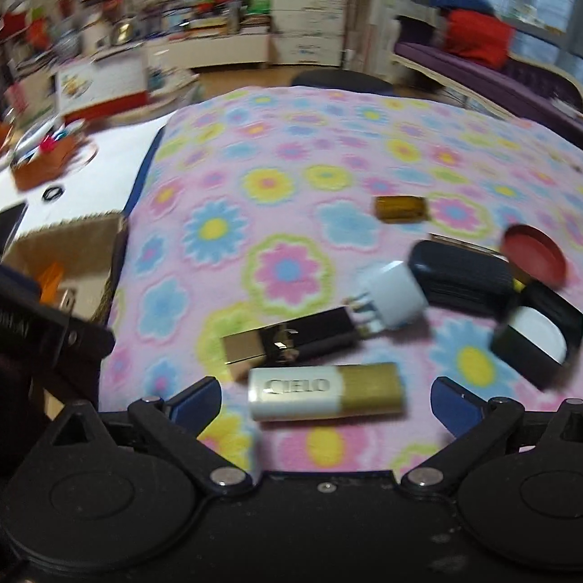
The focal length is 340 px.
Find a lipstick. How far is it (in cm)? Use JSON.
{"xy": [291, 340], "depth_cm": 19.3}
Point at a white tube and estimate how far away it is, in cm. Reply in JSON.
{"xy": [328, 392], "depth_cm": 17.2}
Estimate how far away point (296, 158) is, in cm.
35.7
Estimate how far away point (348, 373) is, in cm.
17.9
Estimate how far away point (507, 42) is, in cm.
139.7
